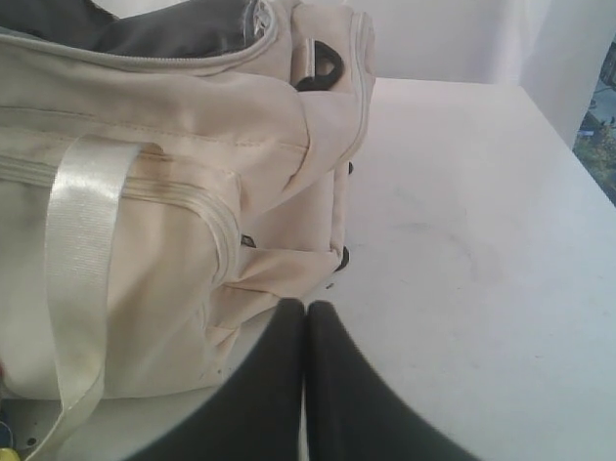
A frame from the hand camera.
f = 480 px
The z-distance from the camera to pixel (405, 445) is 6.4 cm.
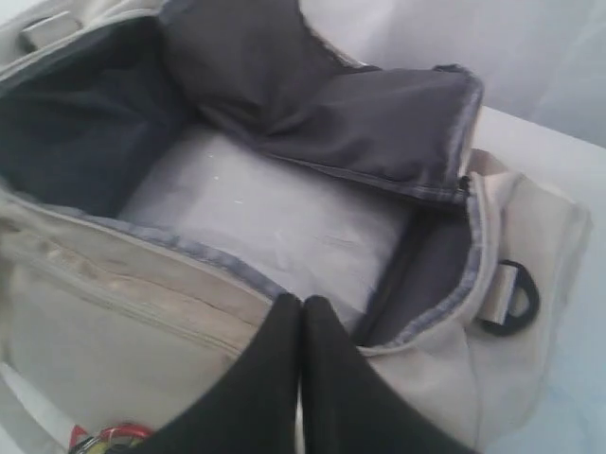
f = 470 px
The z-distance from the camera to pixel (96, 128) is 35.3 cm.
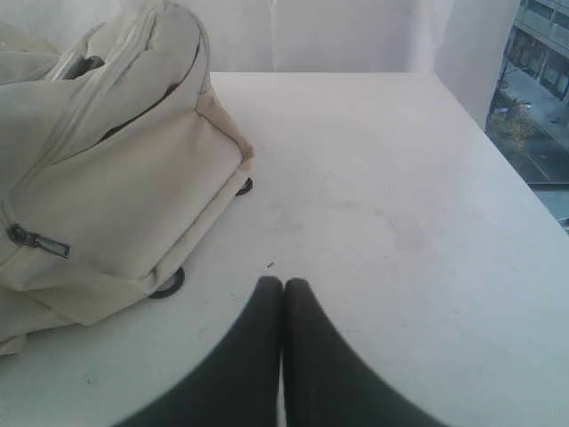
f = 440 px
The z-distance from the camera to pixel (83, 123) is 23.4 cm.
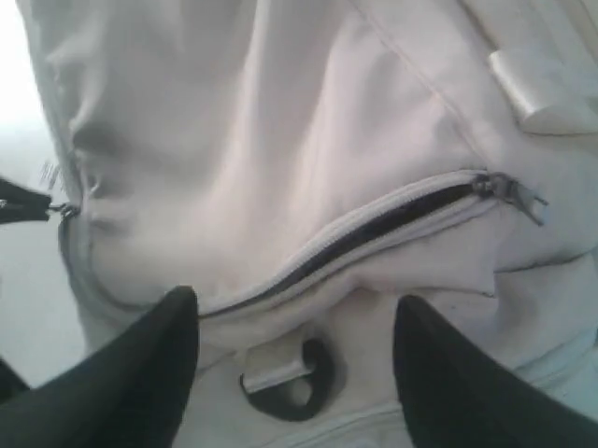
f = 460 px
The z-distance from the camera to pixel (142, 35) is 29.5 cm.
